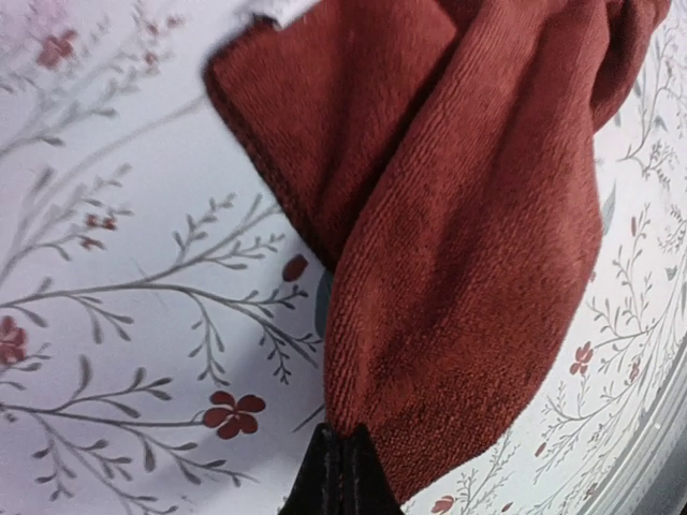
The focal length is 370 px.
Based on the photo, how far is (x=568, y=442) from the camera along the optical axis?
0.515ft

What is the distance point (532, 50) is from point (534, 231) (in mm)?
72

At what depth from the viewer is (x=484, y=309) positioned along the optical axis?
4.10 inches

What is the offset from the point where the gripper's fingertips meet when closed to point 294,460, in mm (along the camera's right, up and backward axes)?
(-16, -18, -15)

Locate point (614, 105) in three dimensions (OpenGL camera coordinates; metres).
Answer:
(0.129, 0.069, -0.130)

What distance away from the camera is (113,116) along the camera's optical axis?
85 millimetres

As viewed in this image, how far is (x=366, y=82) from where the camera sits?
9.9cm

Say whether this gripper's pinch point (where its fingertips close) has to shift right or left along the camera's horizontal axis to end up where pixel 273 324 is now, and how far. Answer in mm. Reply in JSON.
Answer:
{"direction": "left", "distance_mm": 20}

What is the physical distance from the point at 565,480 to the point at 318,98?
239mm

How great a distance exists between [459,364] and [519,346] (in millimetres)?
23

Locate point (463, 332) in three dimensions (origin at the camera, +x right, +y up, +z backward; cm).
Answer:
(3.7, -2.4, -10.4)

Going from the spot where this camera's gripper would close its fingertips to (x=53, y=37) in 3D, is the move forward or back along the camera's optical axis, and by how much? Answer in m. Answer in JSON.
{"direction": "back", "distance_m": 0.019}

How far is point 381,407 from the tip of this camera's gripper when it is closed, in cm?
1.4

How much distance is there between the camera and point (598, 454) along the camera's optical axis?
6.78 inches

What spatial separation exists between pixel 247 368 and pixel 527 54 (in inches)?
5.74

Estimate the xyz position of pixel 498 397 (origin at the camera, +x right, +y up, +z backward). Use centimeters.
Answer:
(5.2, -4.7, -10.5)

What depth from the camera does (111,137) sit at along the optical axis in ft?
0.279

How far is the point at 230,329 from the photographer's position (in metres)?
0.100

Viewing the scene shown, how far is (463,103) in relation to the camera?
103mm

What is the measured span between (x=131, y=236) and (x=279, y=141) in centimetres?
4.9

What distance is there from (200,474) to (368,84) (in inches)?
5.25

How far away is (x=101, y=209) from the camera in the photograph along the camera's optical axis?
8.6cm
